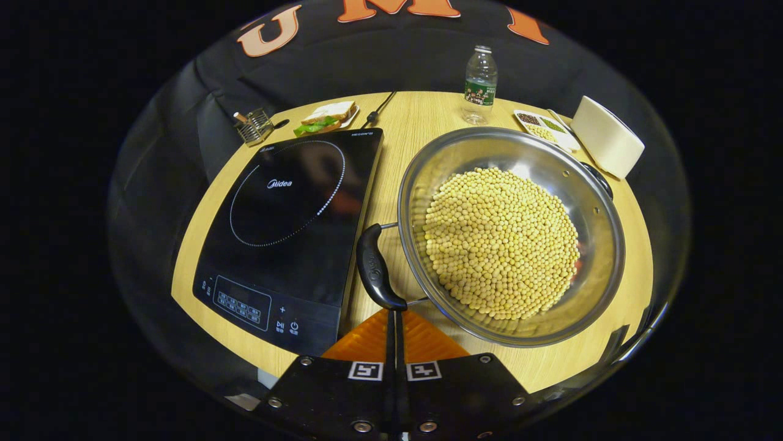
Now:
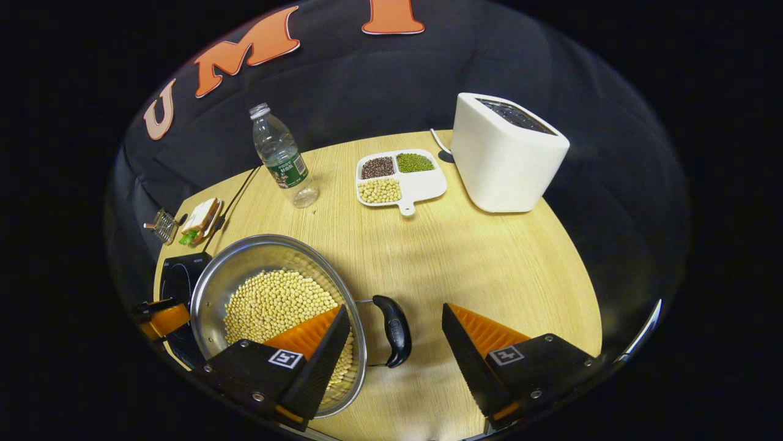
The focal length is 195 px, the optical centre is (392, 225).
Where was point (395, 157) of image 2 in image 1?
[538, 117]
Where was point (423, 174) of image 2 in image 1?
[562, 134]
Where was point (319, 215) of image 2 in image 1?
hidden
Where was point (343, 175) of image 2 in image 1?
[501, 116]
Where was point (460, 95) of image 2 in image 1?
[585, 97]
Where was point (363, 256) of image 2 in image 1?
hidden
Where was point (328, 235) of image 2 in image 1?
hidden
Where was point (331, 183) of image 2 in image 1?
[494, 118]
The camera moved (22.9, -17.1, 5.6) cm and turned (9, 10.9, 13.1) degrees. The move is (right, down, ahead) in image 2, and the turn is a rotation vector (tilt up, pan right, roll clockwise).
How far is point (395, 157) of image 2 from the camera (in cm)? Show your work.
Match in image 1: (538, 117)
Lens distortion: too large to triangulate
Depth by eye ≈ 38.4 cm
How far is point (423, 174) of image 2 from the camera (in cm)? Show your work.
Match in image 1: (562, 134)
Lens distortion: too large to triangulate
Depth by eye ≈ 33.6 cm
